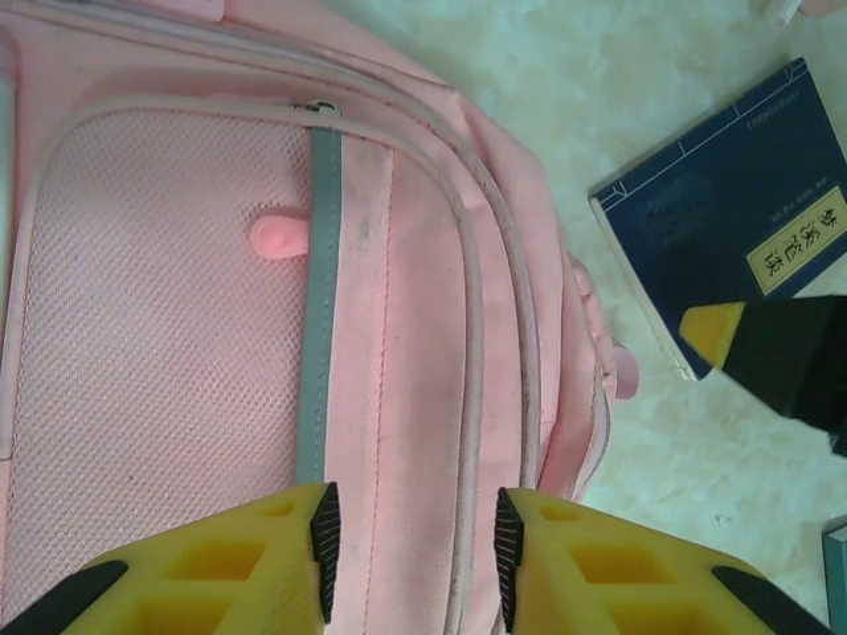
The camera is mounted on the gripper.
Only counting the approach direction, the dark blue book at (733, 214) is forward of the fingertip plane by 25.6 centimeters.
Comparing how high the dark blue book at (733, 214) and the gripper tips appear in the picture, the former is higher.
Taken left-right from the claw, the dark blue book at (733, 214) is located 19.9 centimeters to the right.
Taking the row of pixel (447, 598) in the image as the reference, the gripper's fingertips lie above it.
